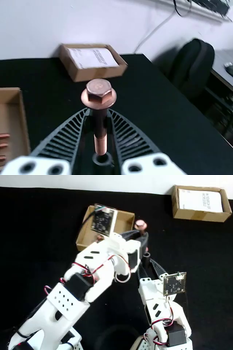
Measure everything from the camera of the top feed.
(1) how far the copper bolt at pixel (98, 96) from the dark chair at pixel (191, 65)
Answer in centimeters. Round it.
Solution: 84 cm.
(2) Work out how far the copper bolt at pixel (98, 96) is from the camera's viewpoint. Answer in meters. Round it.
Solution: 0.10 m.
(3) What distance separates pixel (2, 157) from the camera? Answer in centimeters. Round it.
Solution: 30 cm.
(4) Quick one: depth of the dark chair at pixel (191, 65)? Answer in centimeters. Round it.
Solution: 84 cm.
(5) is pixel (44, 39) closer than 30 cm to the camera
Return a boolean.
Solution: False
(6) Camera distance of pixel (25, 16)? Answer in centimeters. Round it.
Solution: 44 cm.
